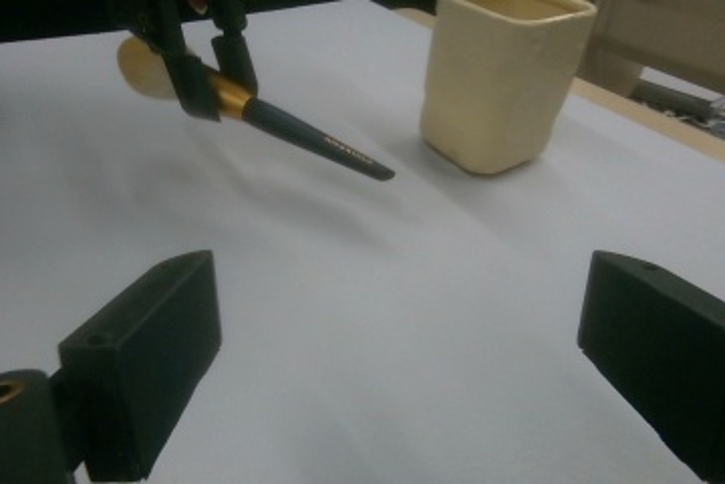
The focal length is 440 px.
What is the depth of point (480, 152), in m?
0.307
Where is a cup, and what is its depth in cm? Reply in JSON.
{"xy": [508, 45], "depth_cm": 25.5}
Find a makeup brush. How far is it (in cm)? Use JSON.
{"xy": [139, 63], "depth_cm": 26.5}
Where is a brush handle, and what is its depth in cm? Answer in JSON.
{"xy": [264, 115], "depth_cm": 26.5}
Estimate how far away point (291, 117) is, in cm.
26.8
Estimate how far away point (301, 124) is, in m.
0.269
